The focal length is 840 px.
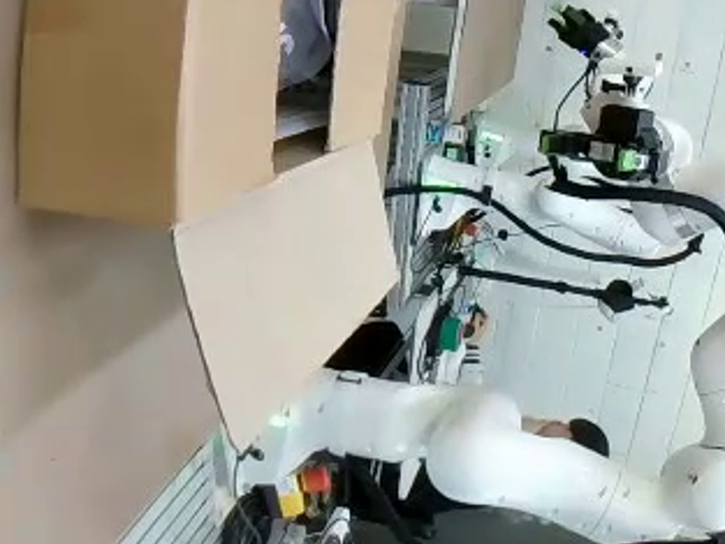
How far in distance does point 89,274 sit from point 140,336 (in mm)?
88

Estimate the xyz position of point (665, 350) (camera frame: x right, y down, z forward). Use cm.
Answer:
(138.4, 34.5, 365.5)

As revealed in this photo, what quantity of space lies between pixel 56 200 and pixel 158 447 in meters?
0.28

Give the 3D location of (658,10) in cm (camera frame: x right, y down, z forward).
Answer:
(116.9, -110.4, 318.8)

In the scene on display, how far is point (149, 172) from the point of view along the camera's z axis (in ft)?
1.32

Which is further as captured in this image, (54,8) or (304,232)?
(304,232)

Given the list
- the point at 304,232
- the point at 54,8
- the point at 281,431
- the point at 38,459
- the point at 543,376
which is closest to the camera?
the point at 54,8

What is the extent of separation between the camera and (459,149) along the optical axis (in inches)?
85.52

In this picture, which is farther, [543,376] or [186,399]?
[543,376]

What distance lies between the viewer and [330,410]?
42.74 inches

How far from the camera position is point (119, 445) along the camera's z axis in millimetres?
578

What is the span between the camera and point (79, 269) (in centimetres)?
50.2

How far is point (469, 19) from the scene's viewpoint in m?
1.93

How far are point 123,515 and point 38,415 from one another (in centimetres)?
15.4

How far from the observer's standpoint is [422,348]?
2.21m

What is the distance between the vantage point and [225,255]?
1.601 feet

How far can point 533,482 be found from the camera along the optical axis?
38.96 inches

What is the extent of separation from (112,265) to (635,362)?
3.52 metres

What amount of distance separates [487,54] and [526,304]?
5.872 feet

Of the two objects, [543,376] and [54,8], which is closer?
[54,8]

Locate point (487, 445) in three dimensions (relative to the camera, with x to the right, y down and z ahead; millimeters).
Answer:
(152, 212, 1003)

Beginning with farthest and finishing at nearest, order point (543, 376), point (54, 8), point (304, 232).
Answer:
point (543, 376), point (304, 232), point (54, 8)

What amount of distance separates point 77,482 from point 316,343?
0.630ft
